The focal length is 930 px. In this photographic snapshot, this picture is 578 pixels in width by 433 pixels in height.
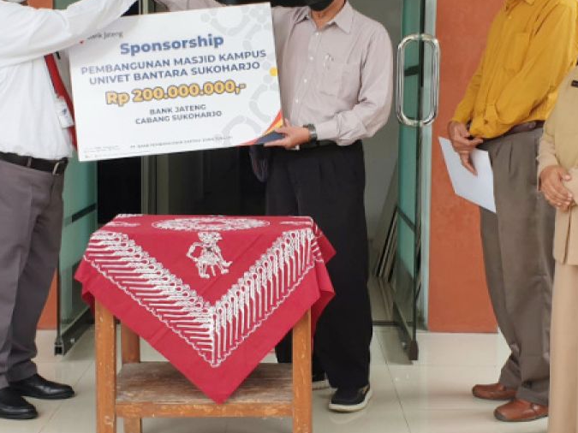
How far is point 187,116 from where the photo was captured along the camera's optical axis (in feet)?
10.3

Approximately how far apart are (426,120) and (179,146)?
3.92ft

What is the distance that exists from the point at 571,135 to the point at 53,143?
1724mm

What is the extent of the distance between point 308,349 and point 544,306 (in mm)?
1059

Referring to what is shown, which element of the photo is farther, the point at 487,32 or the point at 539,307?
the point at 487,32

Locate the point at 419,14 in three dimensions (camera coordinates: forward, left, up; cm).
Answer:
(388, -54, 84)

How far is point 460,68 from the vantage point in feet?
14.4

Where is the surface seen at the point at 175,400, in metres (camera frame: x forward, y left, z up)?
(2.72, 0.33, -0.53)

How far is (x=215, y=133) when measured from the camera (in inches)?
125

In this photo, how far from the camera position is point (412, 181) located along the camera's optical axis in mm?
4344

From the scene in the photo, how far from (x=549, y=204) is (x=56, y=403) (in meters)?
1.93

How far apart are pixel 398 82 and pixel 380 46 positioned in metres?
0.55

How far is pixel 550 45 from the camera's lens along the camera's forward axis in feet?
10.4

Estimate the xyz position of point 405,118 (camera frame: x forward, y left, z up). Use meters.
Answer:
(3.90, -0.49, 0.41)

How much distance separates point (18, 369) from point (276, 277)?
1.36m

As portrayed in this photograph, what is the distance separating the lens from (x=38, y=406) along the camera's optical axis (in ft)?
11.2

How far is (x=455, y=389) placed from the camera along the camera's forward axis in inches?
147

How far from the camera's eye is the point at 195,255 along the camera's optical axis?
8.67 ft

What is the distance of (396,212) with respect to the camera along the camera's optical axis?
16.8 ft

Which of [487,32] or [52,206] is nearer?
[52,206]
